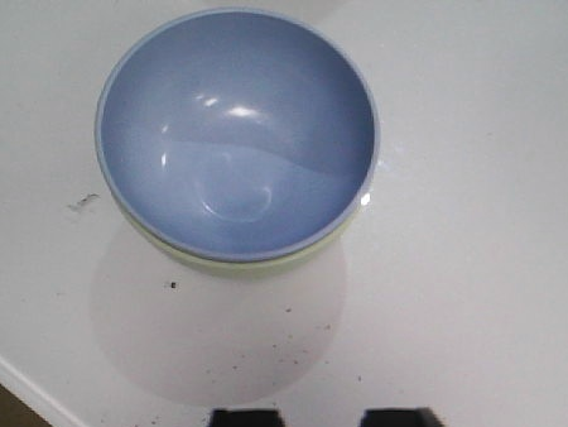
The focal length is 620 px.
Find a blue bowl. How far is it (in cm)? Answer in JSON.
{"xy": [235, 129], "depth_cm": 35.5}
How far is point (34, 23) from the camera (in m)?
0.412
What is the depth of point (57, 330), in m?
0.328
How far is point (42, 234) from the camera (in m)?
0.350
